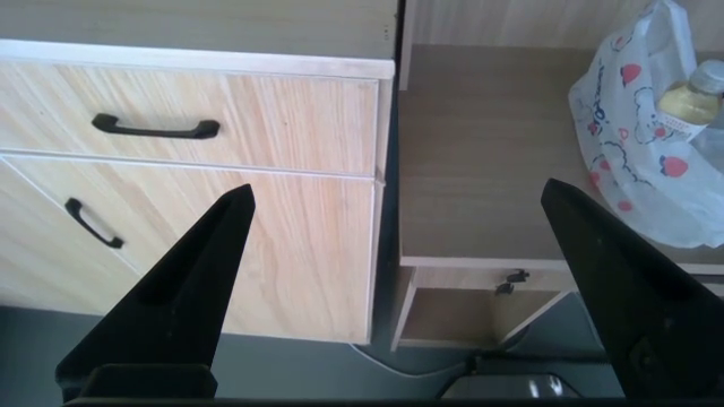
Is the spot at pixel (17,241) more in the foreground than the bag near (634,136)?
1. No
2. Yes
1
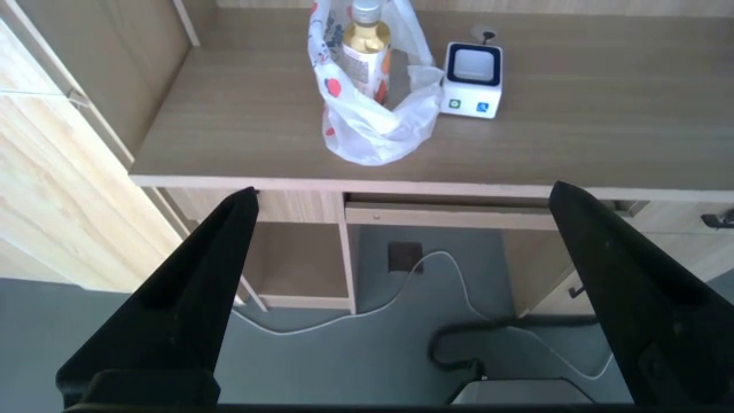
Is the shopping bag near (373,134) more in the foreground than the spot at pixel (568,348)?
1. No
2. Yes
2
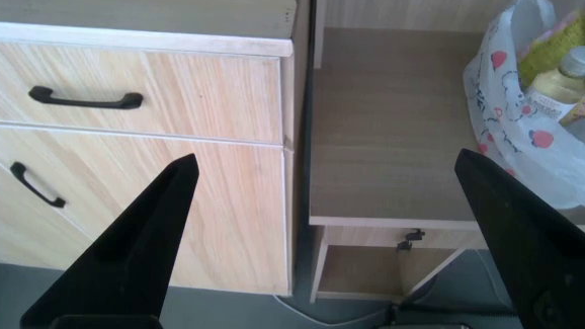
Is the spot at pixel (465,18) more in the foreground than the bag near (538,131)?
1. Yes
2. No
2
